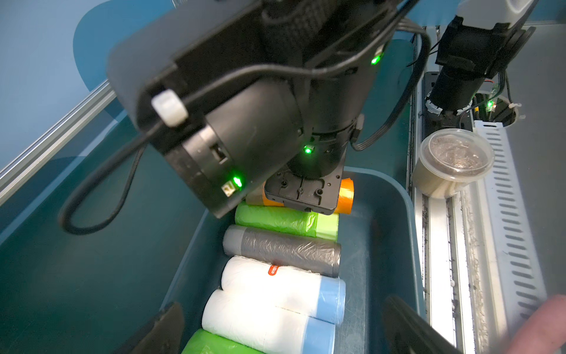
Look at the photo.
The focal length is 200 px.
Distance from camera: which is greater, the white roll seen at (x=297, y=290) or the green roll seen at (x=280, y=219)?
the green roll

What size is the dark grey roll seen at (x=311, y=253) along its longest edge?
0.152 metres

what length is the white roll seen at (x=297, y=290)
0.143 metres

